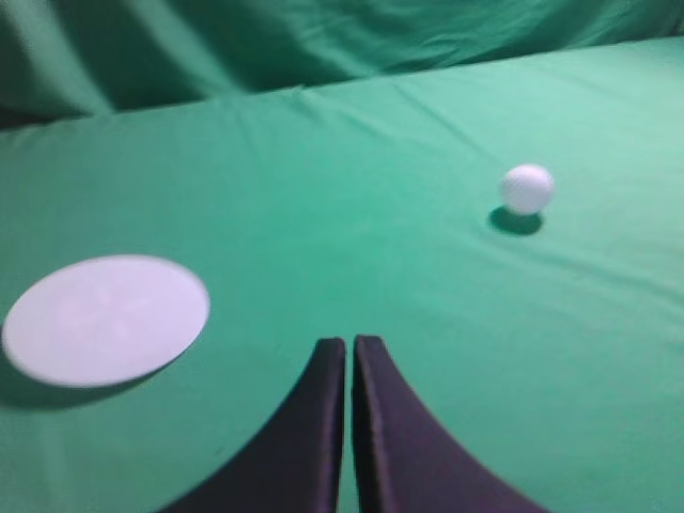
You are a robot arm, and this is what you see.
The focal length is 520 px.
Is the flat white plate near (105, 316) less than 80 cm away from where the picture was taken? Yes
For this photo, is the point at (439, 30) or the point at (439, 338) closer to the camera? The point at (439, 338)
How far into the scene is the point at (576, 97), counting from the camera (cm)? About 63.4 cm
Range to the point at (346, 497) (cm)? About 24.0 cm
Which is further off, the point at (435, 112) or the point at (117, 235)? The point at (435, 112)
